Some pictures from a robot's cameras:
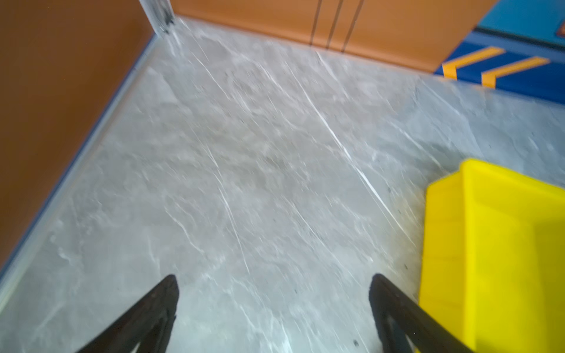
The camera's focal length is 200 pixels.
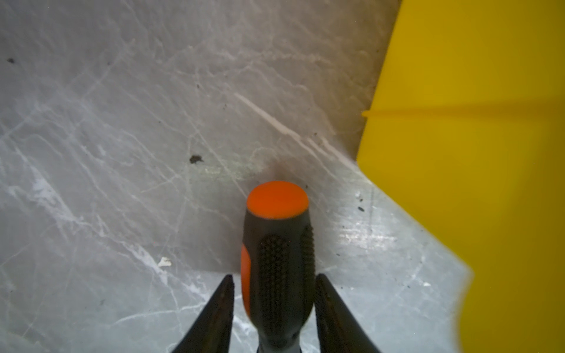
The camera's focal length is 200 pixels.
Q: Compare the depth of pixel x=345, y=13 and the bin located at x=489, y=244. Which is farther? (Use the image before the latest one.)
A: pixel x=345, y=13
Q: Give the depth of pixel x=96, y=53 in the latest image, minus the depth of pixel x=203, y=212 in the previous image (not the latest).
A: -199 mm
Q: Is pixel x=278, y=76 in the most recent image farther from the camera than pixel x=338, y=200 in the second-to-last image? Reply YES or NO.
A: NO
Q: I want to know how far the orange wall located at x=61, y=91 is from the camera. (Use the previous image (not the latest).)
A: 307 mm
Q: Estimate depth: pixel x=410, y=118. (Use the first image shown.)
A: 366 mm
